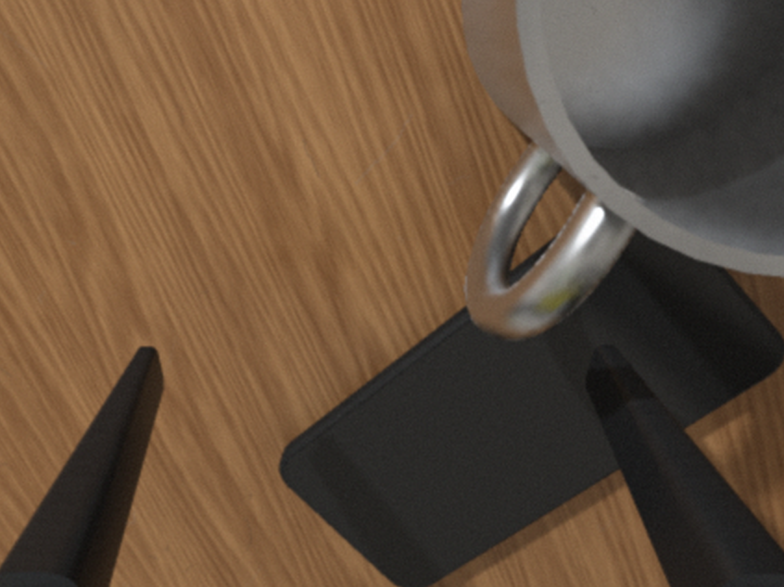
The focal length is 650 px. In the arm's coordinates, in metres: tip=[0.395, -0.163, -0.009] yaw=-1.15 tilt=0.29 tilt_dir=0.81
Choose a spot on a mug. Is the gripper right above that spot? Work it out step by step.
Mug: pixel (636, 84)
Going straight down, the gripper lands at: (380, 301)
Error right in the image ≈ 0.064 m
Error up in the image ≈ 0.065 m
Image right, in the arm's axes = (cos(yaw), sin(yaw)) = (cos(-1.15), sin(-1.15)) = (0.408, -0.913)
Image up, in the arm's axes = (-sin(yaw), cos(yaw)) = (0.913, 0.408)
Move = error right × image right + error up × image up = 0.064 × (0.408, -0.913) + 0.065 × (0.913, 0.408) = (0.085, -0.032) m
Target = tip + move = (0.395, -0.163) + (0.085, -0.032) = (0.480, -0.195) m
Distance to move = √(0.085² + (-0.032)²) = 0.091 m
Lined up (within 0.02 m)? 0.091 ≥ 0.02, so no
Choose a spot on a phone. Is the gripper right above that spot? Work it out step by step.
Phone: pixel (519, 413)
Going straight down, the gripper lands at: (380, 301)
Error right in the image ≈ 0.043 m
Error up in the image ≈ -0.032 m
Image right, in the arm's axes = (cos(yaw), sin(yaw)) = (cos(-1.15), sin(-1.15)) = (0.408, -0.913)
Image up, in the arm's axes = (-sin(yaw), cos(yaw)) = (0.913, 0.408)
Move = error right × image right + error up × image up = 0.043 × (0.408, -0.913) + (-0.032) × (0.913, 0.408) = (-0.012, -0.052) m
Target = tip + move = (0.395, -0.163) + (-0.012, -0.052) = (0.383, -0.215) m
Distance to move = √((-0.012)² + (-0.052)²) = 0.053 m
Lined up (within 0.02 m)? 0.053 ≥ 0.02, so no
